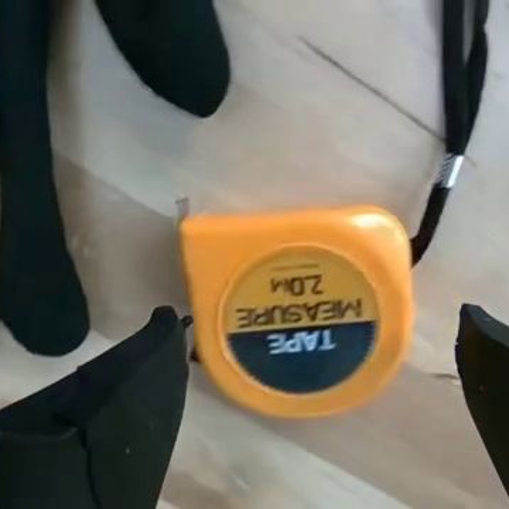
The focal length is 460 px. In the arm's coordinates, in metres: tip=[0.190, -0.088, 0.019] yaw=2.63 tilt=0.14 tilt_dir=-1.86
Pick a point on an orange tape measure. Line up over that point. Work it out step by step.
Orange tape measure: at (299, 307)
Where the gripper would land: (327, 310)
Error right in the image ≈ -0.008 m
Error up in the image ≈ 0.001 m
Image right, in the arm's axes = (cos(yaw), sin(yaw)) = (cos(2.63), sin(2.63)) = (-0.872, 0.490)
Image up, in the arm's axes = (-sin(yaw), cos(yaw)) = (-0.490, -0.872)
Move = error right × image right + error up × image up = -0.008 × (-0.872, 0.490) + 0.001 × (-0.490, -0.872) = (0.006, -0.005) m
New position = tip + move = (0.190, -0.088) + (0.006, -0.005) = (0.196, -0.093) m
Length of the move = √(0.006² + (-0.005)²) = 0.008 m
Lined up before the move (within 0.02 m)? 0.008 < 0.02, so yes
